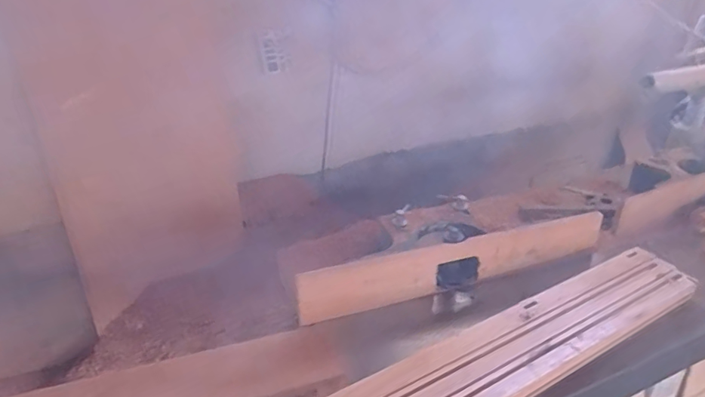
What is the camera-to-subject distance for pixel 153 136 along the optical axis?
5.436ft

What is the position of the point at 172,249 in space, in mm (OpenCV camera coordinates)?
(-713, 202, 1817)

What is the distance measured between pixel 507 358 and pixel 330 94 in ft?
4.167

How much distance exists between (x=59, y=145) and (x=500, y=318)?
146.9 cm

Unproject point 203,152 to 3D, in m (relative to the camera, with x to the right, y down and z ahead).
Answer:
(-0.581, -0.181, 1.790)

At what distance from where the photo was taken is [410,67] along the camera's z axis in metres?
2.004

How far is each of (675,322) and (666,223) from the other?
1.497 feet

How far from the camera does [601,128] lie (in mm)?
2454

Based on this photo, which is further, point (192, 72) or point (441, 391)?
point (192, 72)

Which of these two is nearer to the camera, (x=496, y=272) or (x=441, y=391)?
(x=441, y=391)

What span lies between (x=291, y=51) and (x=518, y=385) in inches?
55.07

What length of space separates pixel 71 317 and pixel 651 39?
2.804m

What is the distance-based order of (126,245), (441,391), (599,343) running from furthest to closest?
(126,245) → (599,343) → (441,391)

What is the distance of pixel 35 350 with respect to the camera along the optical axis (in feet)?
5.653

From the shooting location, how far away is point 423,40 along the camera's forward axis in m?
1.967

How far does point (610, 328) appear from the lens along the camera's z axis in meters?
0.909

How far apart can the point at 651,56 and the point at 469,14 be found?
37.64 inches

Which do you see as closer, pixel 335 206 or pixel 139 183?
pixel 139 183

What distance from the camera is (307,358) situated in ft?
2.954

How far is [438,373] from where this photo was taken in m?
0.812

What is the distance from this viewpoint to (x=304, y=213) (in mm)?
1871

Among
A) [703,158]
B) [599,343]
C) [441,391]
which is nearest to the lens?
[441,391]

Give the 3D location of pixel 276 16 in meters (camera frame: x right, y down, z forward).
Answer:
(-0.275, -0.660, 1.662)
